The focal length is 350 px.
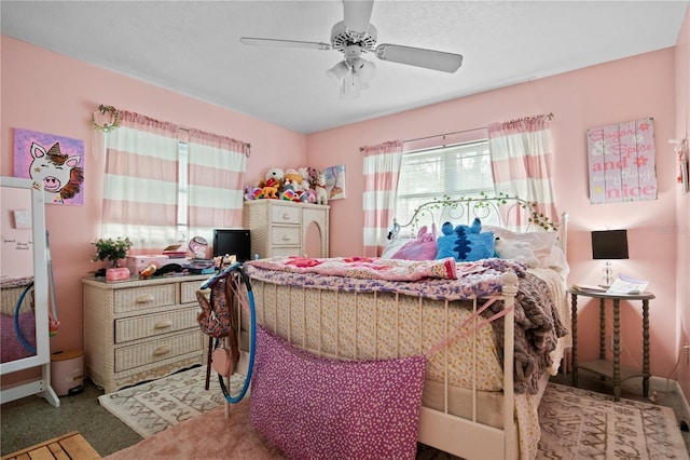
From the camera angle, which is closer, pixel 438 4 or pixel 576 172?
pixel 438 4

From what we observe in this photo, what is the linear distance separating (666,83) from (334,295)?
3044 millimetres

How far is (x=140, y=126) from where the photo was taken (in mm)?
3105

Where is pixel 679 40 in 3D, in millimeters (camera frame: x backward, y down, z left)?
(-2432, -1330, -2352)

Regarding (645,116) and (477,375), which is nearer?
(477,375)

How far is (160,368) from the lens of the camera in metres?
2.71

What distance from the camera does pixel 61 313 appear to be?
2.68 metres

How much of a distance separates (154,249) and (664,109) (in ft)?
14.3

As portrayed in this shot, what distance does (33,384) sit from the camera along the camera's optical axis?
2279 mm

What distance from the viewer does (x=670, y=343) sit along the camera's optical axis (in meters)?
2.58

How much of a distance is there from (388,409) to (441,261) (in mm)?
584

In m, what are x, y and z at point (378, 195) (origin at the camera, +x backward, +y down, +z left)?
(-4.04, -0.40, -0.40)

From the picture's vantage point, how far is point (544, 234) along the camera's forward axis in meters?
2.81

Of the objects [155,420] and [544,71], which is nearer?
[155,420]

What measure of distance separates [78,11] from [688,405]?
4533 mm

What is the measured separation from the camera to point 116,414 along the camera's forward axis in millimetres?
2156

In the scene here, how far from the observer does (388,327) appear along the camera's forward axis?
140cm

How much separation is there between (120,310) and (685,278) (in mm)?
3891

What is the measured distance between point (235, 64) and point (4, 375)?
2811 millimetres

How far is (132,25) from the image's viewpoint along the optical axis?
2.34 metres

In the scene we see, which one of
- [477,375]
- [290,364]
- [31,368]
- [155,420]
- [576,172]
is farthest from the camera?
[576,172]

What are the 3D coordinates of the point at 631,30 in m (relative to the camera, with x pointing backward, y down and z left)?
(-2.41, -1.38, -1.99)

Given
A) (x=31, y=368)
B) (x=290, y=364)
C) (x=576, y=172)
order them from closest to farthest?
(x=290, y=364)
(x=31, y=368)
(x=576, y=172)
